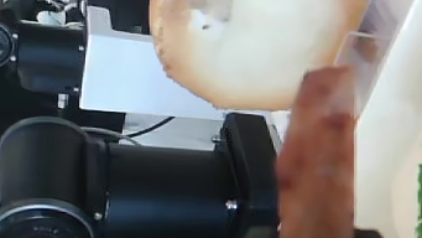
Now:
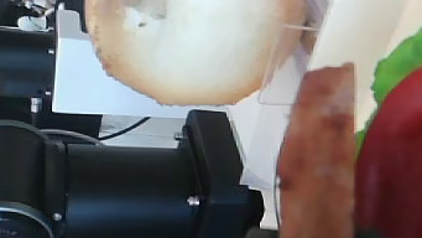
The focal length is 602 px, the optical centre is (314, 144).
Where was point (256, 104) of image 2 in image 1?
hidden
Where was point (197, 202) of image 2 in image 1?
[235, 206]
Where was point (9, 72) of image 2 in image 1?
[38, 67]
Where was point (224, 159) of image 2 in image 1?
[263, 163]
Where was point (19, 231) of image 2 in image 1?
[60, 229]
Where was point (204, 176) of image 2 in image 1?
[243, 180]
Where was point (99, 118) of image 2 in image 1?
[123, 116]
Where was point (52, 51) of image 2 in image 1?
[82, 48]
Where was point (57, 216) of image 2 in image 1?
[98, 215]
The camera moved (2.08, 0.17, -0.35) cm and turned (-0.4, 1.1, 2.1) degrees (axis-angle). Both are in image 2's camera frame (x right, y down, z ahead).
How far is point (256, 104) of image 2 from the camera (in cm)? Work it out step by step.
Same point in image 1: hidden, so can't triangulate
Depth by eye: about 37.0 cm
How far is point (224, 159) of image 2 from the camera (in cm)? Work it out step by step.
Same point in image 1: (263, 163)
Lens distortion: small
Corrected for the turn = (263, 163) rotated by (0.4, -1.1, -2.1) degrees = (252, 161)
Disparity in x = 252 - 224 = 28 px
Pixels from centre = 252 - 314 = -62 px
Depth = (focal length * move right - pixels from centre * move ahead) / disparity = (602 * 2.08 - (-62) * (-0.35)) / 28 = (1252.16 - 21.7) / 28 = 1230.46 / 28 = 43.9 cm
